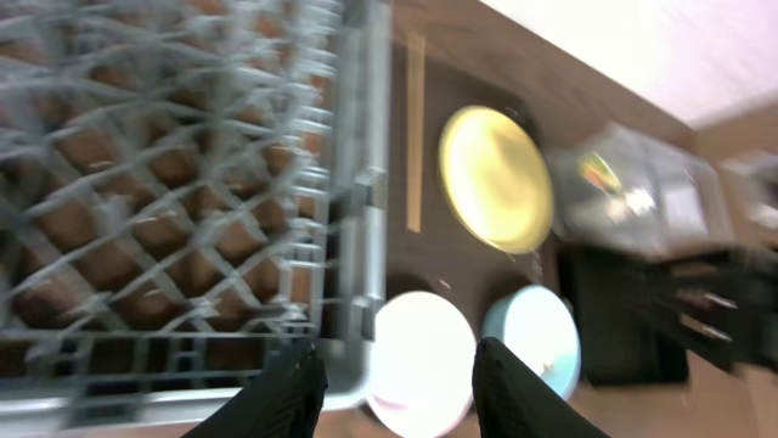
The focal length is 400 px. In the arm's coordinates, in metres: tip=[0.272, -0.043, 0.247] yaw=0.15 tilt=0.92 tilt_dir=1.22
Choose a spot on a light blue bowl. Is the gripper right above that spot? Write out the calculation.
Light blue bowl: at (528, 320)
Where the gripper would land: (211, 348)
Gap right in the image ≈ 0.347 m
Gap up in the image ≈ 0.036 m
Image right, in the arm's axes = (cos(yaw), sin(yaw)) = (cos(0.15), sin(0.15)) = (0.989, 0.149)
Image up, in the arm's axes = (-sin(yaw), cos(yaw)) = (-0.149, 0.989)
Move = gap right × image right + gap up × image up = 0.347 × (0.989, 0.149) + 0.036 × (-0.149, 0.989) = (0.338, 0.087) m
Goal = tip + move = (0.272, -0.043) + (0.338, 0.087) = (0.610, 0.044) m
Length of the move = √(0.338² + 0.087²) = 0.349 m
Lined up (within 0.02 m)? 0.349 ≥ 0.02, so no
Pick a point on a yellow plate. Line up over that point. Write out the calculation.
Yellow plate: at (492, 166)
Where the gripper would land: (211, 348)
Gap right in the image ≈ 0.305 m
Gap up in the image ≈ 0.227 m
Image right, in the arm's axes = (cos(yaw), sin(yaw)) = (cos(0.15), sin(0.15)) = (0.989, 0.149)
Image up, in the arm's axes = (-sin(yaw), cos(yaw)) = (-0.149, 0.989)
Move = gap right × image right + gap up × image up = 0.305 × (0.989, 0.149) + 0.227 × (-0.149, 0.989) = (0.268, 0.270) m
Goal = tip + move = (0.272, -0.043) + (0.268, 0.270) = (0.540, 0.227) m
Length of the move = √(0.268² + 0.270²) = 0.380 m
Already lined up (within 0.02 m)? 0.380 ≥ 0.02, so no
